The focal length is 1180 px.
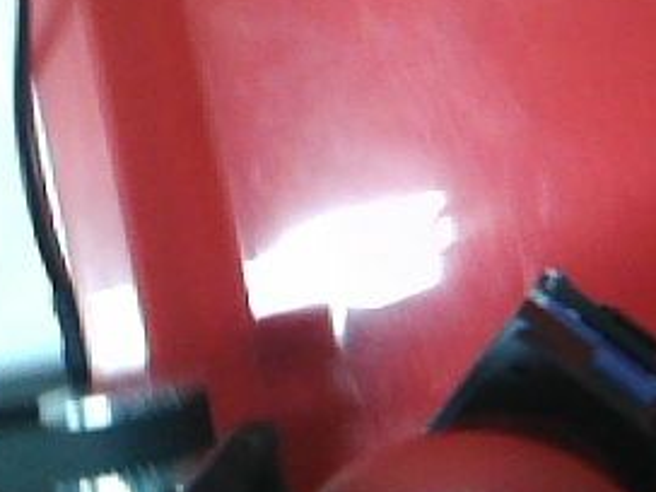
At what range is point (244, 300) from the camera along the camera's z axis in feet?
0.846

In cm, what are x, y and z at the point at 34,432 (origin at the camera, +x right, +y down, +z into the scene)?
(-4.6, 2.9, 19.6)

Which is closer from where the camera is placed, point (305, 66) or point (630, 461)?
point (630, 461)

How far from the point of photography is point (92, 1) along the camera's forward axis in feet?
0.791

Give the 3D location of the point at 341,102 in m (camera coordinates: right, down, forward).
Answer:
(0.003, -0.031, 0.255)

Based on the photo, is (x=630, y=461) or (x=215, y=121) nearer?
(x=630, y=461)

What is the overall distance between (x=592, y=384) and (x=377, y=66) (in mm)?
136

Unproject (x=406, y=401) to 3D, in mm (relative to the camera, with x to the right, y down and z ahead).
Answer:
(17, 33, 255)

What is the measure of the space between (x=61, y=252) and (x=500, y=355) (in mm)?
141

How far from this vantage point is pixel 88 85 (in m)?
0.237

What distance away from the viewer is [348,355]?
0.838 ft

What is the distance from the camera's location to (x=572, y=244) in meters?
0.248

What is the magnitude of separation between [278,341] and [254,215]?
0.090ft

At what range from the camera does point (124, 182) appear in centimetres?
23.6

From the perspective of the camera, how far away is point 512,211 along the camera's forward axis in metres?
0.250

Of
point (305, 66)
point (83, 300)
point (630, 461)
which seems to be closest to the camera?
point (630, 461)

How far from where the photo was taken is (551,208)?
0.817 feet

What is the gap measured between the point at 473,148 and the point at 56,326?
9.8 cm

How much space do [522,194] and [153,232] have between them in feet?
0.252

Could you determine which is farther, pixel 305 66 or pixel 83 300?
pixel 305 66

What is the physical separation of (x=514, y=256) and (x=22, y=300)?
0.106 metres

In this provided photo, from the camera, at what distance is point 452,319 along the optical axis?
25.3 cm

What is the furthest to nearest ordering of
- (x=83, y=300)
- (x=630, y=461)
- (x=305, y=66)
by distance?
1. (x=305, y=66)
2. (x=83, y=300)
3. (x=630, y=461)
